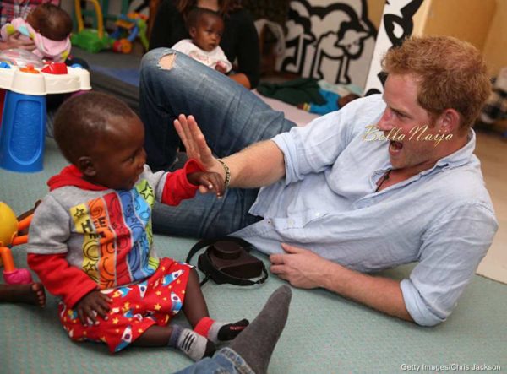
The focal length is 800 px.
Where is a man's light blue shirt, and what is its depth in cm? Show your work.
Position in the image: (384, 216)
Edges: (275, 140), (485, 252)
Size in pixels = sqrt((485 - 275)**2 + (252 - 140)**2) = 238 px
True size ~ 55.3 cm
Depth = focal length * true size / size in pixels = 800 * 55.3 / 238 = 185.9 cm
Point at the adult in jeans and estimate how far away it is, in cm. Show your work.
Position in the image: (340, 176)
Edges: (148, 132), (493, 211)
Size in pixels = sqrt((493 - 148)**2 + (211 - 132)**2) = 354 px
True size ~ 82.7 cm
Depth = focal length * true size / size in pixels = 800 * 82.7 / 354 = 186.9 cm
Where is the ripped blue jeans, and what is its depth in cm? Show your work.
Position in the image: (219, 129)
Edges: (185, 55), (220, 234)
Size in pixels = sqrt((220 - 185)**2 + (234 - 55)**2) = 182 px
True size ~ 47.3 cm
Depth = focal length * true size / size in pixels = 800 * 47.3 / 182 = 207.9 cm
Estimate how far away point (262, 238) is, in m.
2.006
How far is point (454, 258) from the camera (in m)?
1.729
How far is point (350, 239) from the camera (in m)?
1.858
